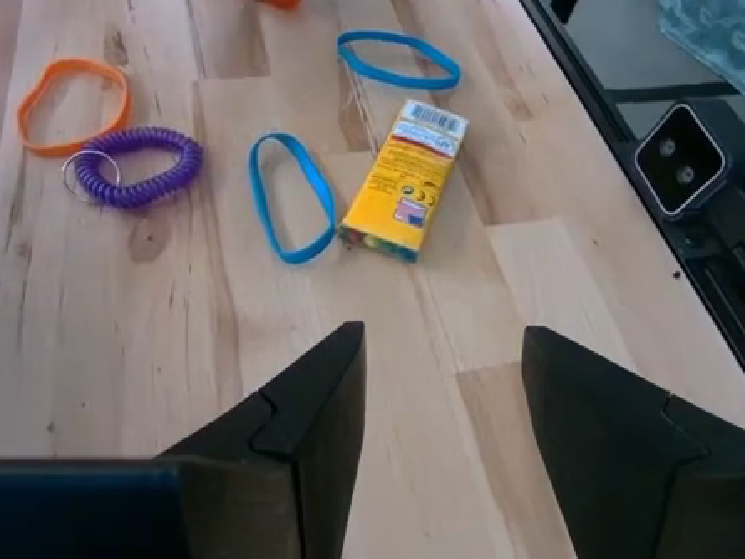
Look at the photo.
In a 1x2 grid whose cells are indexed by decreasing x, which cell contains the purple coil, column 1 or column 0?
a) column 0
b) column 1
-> b
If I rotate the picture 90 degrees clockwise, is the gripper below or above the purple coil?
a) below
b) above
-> a
